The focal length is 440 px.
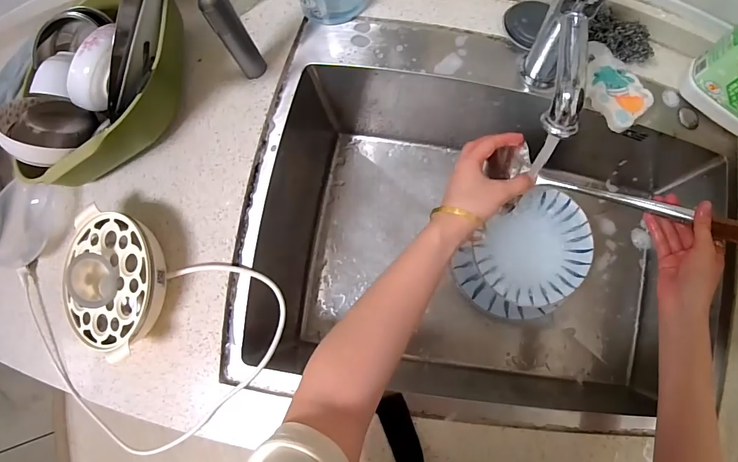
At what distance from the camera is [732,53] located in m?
0.327

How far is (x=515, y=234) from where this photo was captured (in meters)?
0.585

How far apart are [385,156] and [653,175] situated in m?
0.479

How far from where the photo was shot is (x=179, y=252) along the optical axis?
0.487 metres

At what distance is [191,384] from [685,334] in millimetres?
522

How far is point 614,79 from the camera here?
0.447 m

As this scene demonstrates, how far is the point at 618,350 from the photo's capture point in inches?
23.26

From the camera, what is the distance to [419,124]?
2.097 feet

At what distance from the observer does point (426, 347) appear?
649mm

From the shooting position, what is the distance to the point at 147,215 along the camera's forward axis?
507mm

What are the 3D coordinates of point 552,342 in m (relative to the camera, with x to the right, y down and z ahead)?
(0.285, 0.172, 0.620)

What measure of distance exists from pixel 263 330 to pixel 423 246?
206 millimetres

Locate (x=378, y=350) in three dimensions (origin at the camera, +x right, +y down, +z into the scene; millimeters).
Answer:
(6, 89, 320)

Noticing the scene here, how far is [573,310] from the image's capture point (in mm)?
621

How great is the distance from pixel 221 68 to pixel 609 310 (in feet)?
2.231

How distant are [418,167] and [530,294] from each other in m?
0.265

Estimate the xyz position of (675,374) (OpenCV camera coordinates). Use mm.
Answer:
(264, 120, 296)
